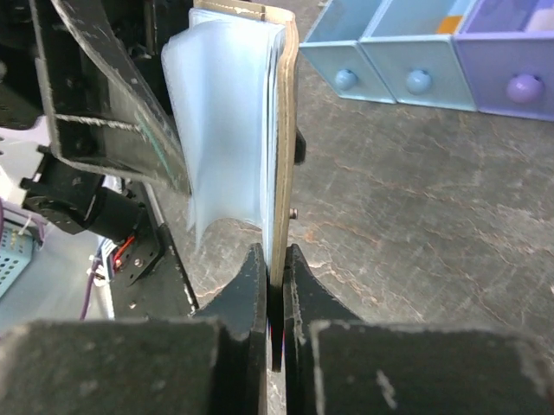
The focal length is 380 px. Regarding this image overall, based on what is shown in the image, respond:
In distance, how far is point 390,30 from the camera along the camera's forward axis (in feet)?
0.975

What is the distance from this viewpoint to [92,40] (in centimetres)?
15.0

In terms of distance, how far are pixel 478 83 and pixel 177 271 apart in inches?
13.61

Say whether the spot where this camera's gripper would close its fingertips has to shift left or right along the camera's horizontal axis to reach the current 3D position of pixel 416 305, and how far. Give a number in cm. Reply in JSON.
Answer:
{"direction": "right", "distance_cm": 9.4}

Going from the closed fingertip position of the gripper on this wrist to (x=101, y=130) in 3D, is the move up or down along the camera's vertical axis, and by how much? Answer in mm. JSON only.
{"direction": "up", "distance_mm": 54}

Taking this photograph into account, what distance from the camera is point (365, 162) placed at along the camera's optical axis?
1.085 ft

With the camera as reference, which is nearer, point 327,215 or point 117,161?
point 117,161

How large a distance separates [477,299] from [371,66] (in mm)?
193

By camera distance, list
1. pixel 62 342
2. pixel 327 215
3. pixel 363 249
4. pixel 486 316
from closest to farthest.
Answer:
pixel 62 342 < pixel 486 316 < pixel 363 249 < pixel 327 215

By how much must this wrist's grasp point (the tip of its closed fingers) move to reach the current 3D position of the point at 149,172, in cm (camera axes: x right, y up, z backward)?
(-5.7, 3.3, -1.7)

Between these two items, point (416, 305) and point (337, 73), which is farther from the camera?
point (337, 73)

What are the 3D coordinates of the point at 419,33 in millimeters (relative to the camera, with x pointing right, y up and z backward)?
(123, 150, -320)

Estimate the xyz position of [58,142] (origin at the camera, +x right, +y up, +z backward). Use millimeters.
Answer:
(-104, 31, -177)

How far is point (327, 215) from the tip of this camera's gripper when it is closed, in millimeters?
187

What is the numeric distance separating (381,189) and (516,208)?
9.9 centimetres

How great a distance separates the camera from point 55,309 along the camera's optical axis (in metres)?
0.584

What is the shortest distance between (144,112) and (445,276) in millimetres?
207

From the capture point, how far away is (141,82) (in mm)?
157

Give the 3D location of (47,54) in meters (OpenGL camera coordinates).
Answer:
(-0.101, 0.067, -0.164)

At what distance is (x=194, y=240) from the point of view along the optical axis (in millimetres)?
438

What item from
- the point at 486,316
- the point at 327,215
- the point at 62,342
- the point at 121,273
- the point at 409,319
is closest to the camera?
the point at 62,342

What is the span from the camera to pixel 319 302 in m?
0.088

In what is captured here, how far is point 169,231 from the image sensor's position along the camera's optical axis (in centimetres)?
48.0

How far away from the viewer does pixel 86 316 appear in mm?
512

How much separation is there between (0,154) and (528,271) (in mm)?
492

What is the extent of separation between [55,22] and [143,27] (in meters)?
0.038

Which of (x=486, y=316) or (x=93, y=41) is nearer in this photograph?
(x=93, y=41)
